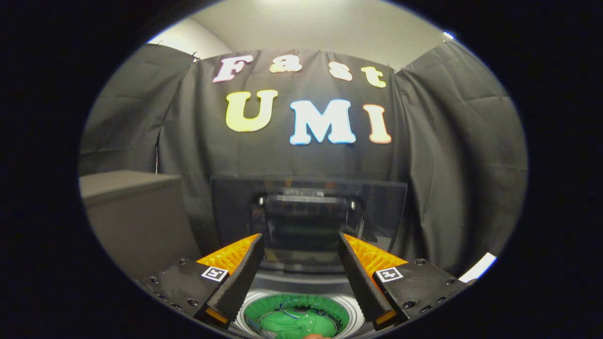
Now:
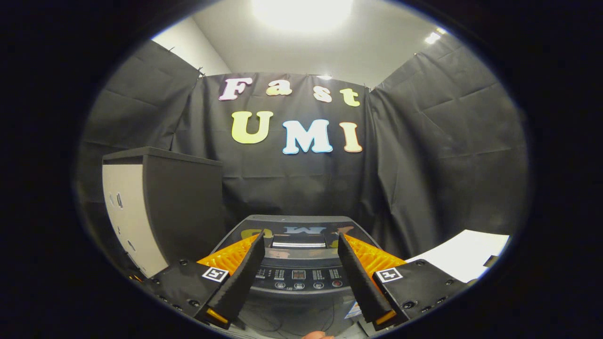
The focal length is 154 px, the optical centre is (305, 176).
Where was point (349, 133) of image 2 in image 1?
[375, 118]
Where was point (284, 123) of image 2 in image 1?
[292, 104]
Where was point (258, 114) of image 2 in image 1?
[259, 94]
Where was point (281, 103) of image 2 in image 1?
[288, 80]
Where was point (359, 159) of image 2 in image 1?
[387, 153]
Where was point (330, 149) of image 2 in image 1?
[353, 138]
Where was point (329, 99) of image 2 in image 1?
[348, 76]
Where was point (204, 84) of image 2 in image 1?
[197, 67]
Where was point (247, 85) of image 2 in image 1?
[246, 64]
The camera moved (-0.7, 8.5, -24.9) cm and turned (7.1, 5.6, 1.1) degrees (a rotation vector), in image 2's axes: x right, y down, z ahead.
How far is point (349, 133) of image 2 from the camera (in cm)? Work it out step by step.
Match in image 1: (375, 118)
Lens distortion: too large to triangulate
Depth by eye ~ 117.4 cm
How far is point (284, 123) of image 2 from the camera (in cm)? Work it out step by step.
Match in image 1: (292, 104)
Lens distortion: too large to triangulate
Depth by eye ~ 109.9 cm
